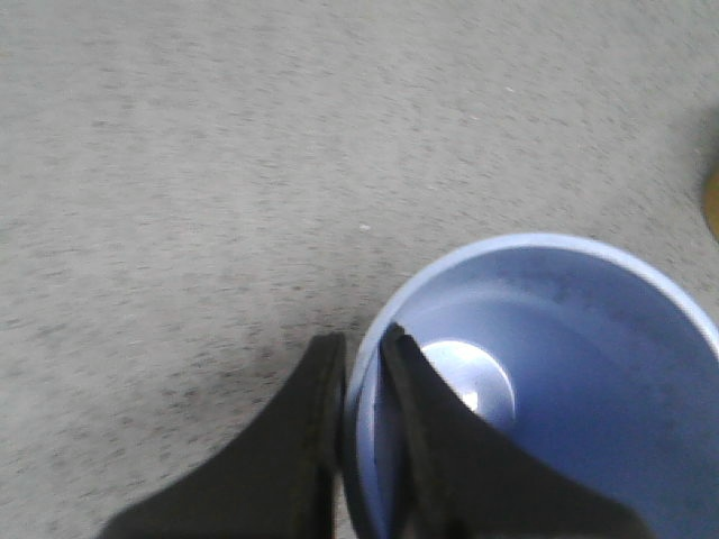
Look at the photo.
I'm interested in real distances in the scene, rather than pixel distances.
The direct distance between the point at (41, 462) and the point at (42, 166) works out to six inches.
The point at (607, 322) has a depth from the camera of six inches.
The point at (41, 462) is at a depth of ten inches.
